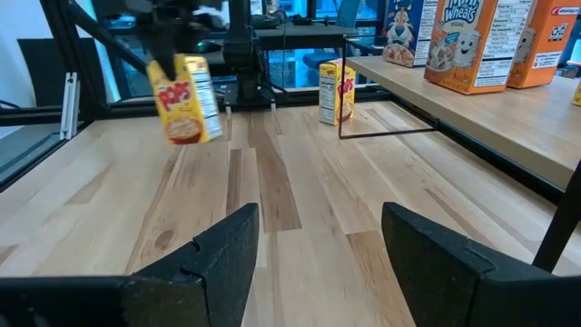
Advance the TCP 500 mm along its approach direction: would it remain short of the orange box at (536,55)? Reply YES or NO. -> NO
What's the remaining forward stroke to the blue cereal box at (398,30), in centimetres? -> 35.4 cm
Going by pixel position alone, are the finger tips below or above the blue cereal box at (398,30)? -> below
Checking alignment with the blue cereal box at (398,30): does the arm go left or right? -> right
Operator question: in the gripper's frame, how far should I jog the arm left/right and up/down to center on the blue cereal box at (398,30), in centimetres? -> right: 13.1 cm, up: 8.8 cm
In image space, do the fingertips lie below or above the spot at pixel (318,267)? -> above
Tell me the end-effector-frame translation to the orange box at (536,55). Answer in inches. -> right: 8.5 in, up: 2.2 in, forward: 7.8 in
